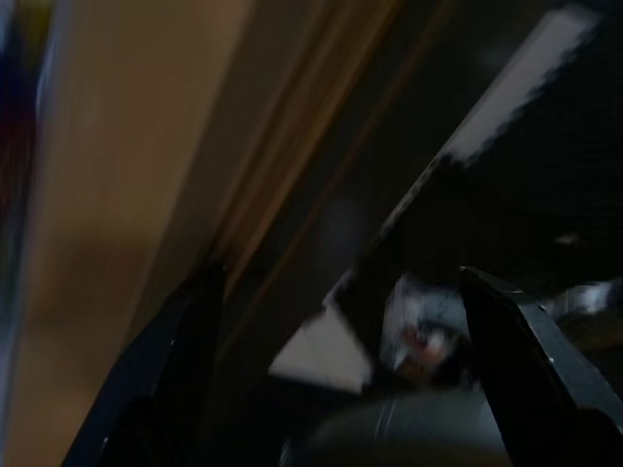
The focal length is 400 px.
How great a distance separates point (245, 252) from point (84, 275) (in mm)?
37

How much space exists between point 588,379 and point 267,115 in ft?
0.248

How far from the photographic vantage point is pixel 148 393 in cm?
6.7

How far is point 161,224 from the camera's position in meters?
0.085

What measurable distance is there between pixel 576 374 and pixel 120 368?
81 millimetres

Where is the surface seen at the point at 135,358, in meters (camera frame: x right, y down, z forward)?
(-0.032, 0.023, 0.072)

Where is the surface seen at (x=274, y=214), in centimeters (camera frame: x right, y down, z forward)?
(-1.0, -0.4, 9.6)

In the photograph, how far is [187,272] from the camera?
0.306 ft

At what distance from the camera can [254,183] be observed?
0.088m

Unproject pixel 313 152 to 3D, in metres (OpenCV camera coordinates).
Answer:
(0.000, -0.018, 0.089)

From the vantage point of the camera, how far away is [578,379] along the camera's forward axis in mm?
68

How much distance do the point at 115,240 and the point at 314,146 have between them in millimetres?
47

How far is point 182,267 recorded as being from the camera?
3.62 inches

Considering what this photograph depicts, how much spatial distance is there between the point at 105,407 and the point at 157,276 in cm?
3.1

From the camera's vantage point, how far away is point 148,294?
3.63 inches

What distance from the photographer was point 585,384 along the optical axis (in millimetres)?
68

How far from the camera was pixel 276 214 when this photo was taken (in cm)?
10.0
